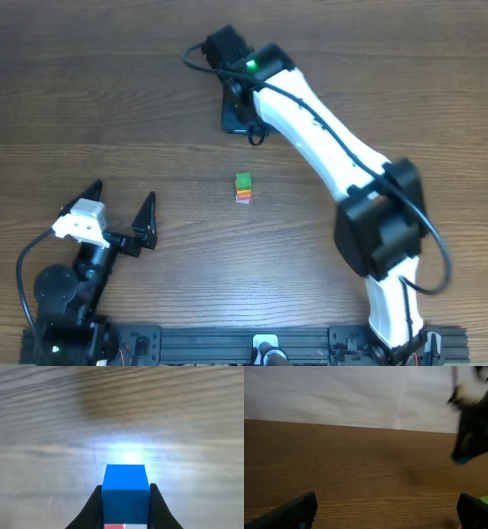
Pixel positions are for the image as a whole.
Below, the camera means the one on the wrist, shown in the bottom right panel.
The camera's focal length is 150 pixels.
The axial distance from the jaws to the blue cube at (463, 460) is 181 mm.
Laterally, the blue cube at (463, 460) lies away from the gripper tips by 141 mm right.
